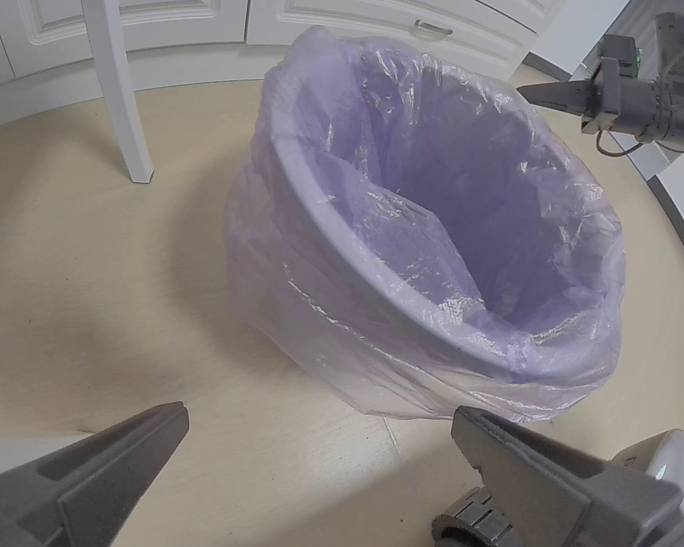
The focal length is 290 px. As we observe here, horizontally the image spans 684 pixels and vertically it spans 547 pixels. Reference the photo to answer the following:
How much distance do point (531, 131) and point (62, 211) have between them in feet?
1.69

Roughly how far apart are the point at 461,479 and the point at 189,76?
748mm

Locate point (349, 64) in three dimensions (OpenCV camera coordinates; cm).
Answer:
(0.6, -12.8, 15.6)

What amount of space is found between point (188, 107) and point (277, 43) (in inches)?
7.84

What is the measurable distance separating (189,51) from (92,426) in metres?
0.56

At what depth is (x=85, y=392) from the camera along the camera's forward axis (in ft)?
0.71

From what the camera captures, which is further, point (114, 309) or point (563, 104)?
point (114, 309)

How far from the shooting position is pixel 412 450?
0.30 meters

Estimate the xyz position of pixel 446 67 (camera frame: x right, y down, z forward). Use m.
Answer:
(0.080, -0.153, 0.186)

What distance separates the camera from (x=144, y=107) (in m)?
0.39

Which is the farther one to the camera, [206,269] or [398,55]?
[206,269]

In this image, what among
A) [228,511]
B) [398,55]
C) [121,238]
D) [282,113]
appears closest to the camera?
[282,113]

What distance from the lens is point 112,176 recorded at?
321 mm

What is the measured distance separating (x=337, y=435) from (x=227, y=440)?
11.2cm

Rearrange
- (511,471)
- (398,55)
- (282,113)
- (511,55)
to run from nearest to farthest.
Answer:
(511,471)
(282,113)
(398,55)
(511,55)

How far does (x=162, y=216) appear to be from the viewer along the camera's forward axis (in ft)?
1.06

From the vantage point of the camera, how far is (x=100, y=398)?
220mm

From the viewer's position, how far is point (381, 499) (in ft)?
0.87

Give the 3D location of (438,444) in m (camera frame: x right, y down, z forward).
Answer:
(0.115, 0.199, 0.308)

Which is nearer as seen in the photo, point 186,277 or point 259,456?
point 259,456

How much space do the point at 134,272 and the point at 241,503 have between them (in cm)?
26.9

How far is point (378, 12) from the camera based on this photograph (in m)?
0.44

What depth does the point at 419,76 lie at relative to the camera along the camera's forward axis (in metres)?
0.18
